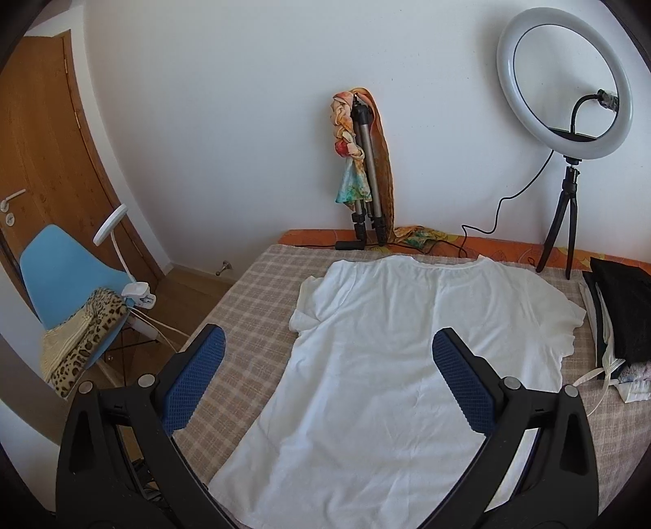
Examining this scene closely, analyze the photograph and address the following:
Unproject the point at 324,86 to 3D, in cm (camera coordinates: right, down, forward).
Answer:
(-0.4, -35.0, 42.8)

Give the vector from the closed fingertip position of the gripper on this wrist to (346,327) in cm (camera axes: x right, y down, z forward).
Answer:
(2.9, 7.7, 26.2)

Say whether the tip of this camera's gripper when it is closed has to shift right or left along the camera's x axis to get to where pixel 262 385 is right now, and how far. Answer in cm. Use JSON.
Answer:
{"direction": "left", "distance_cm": 10.1}

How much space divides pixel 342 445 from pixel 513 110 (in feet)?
1.82

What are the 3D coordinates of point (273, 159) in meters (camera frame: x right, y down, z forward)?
(-0.140, -0.254, 0.611)

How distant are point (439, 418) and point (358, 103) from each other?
513 millimetres

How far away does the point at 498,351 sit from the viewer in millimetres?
272

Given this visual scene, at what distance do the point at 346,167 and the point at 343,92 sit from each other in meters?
0.15

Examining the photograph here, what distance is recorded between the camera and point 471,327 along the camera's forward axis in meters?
0.32

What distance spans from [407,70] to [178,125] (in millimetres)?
751

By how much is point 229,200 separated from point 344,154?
1.728 feet

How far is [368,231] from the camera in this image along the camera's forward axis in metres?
0.60

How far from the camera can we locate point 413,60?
0.32m

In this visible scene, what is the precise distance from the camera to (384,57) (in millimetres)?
342

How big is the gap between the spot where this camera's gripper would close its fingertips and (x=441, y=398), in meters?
0.24

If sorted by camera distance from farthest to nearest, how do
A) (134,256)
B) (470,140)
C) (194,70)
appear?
(134,256) > (194,70) > (470,140)

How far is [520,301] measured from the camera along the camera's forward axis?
0.32 meters

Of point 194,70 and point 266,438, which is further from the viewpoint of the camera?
point 194,70

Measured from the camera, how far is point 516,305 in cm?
32.2

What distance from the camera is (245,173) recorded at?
68.8cm

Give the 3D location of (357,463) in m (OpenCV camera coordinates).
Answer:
(0.035, 0.239, 0.215)

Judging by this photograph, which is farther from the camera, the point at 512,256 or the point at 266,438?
the point at 512,256

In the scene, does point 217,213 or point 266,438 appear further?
point 217,213

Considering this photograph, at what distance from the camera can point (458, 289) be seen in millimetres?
391

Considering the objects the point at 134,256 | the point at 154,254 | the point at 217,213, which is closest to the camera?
the point at 217,213

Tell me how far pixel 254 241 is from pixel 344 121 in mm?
602

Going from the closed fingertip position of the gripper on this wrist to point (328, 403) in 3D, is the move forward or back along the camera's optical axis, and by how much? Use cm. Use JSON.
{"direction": "forward", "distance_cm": 16.3}
